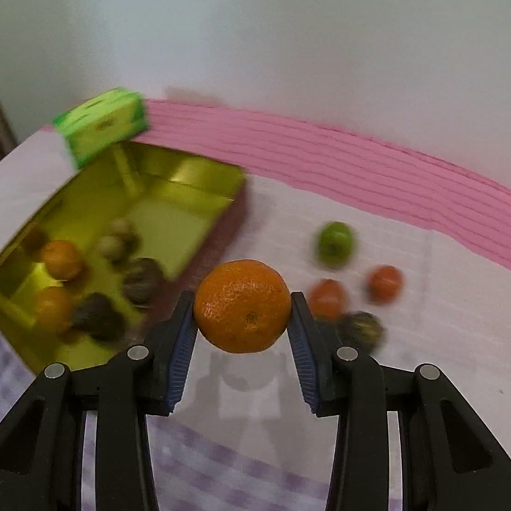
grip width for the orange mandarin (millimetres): 38
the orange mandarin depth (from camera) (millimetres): 100
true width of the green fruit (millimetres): 34
